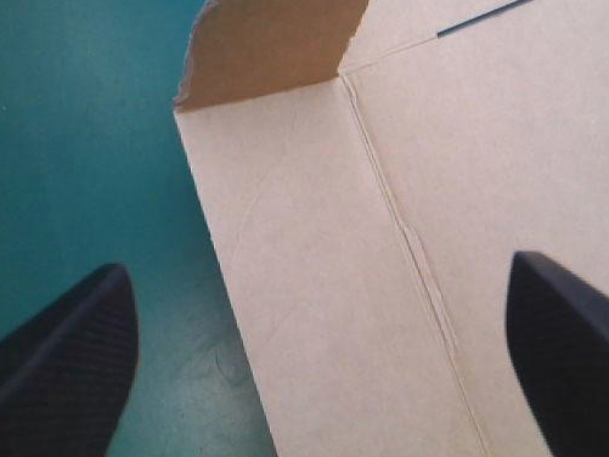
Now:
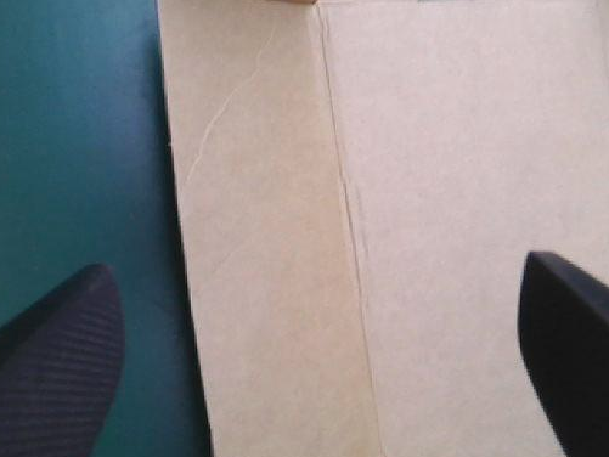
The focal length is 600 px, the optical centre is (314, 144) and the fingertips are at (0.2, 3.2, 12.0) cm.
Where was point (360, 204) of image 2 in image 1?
[424, 249]
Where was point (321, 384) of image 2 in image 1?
[406, 431]
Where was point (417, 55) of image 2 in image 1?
[450, 89]
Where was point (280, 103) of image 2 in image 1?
[316, 175]
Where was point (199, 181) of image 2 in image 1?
[243, 263]
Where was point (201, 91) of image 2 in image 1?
[232, 187]
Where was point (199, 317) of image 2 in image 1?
[260, 380]
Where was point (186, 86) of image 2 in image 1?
[217, 188]
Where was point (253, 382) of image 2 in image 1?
[325, 433]
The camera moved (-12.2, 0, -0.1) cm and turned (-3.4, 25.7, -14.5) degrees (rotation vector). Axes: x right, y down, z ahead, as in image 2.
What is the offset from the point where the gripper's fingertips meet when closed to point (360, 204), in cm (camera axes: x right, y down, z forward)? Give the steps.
In image 1: (424, 249)
Lens distortion: small
With the camera's turn undone = (424, 249) rotated by (3.4, -25.7, 14.5) degrees = (126, 205)
Disparity in x = 126 − 360 = -234 px
Pixels from centre = 126 − 314 = -188 px
Depth = (focal length × move right − pixels from centre × move ahead) / disparity = (600 × (-12.2) − (-188) × (-0.1)) / (-234) = (-7320 − 18.8) / (-234) = -7338.8 / (-234) = 31.4 cm
Right of the camera = (x − centre x) × depth / focal length = (360 − 314) × 31.4 / 600 = 2.4 cm
Down from the camera = (y − centre y) × depth / focal length = (204 − 144) × 31.4 / 600 = 3.1 cm
Offset = (right, down, depth) − fingertips = (2.4, 3.1, 31.4) − (0.2, 3.2, 12.0) = (2.2, -0.1, 19.4) cm
Would closing now pinch that exact spot? no
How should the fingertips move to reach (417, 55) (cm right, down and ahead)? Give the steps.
In image 1: (450, 89)
Lens distortion: small
With the camera's turn undone = (450, 89) rotated by (3.4, -25.7, 14.5) degrees = (193, 54)
Disparity in x = 193 − 417 = -224 px
Pixels from centre = 193 − 314 = -121 px
Depth = (focal length × move right − pixels from centre × move ahead) / disparity = (600 × (-12.2) − (-121) × (-0.1)) / (-224) = (-7320 − 12.1) / (-224) = -7332.1 / (-224) = 32.7 cm
Right of the camera = (x − centre x) × depth / focal length = (417 − 314) × 32.7 / 600 = 5.6 cm
Down from the camera = (y − centre y) × depth / focal length = (55 − 144) × 32.7 / 600 = -4.9 cm
Offset = (right, down, depth) − fingertips = (5.6, -4.9, 32.7) − (0.2, 3.2, 12.0) = (5.4, -8.1, 20.7) cm
Would closing now pinch that exact spot? no
